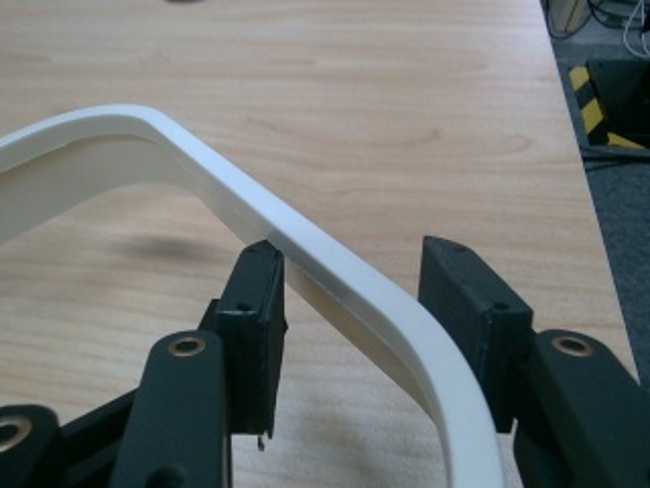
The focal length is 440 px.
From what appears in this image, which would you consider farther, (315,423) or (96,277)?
(96,277)

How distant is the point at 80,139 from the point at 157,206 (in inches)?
2.30

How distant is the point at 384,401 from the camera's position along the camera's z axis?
0.143m

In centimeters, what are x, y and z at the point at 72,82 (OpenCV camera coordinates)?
(-15.5, -9.9, 26.6)

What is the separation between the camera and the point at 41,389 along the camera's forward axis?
15.1 cm

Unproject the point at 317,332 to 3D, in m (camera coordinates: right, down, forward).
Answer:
(-0.003, 0.032, 0.158)

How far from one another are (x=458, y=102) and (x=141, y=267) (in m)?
0.175

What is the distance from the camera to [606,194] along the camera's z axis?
0.996 m

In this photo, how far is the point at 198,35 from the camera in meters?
0.290

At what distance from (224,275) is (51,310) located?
0.068m

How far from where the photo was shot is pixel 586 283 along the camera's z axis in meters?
0.164

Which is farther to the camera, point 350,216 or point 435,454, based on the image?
point 350,216

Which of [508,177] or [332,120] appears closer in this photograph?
[508,177]

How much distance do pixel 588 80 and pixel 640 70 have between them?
0.129 metres

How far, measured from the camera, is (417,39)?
270 mm

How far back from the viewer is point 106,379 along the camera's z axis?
0.498ft

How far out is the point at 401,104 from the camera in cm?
23.3
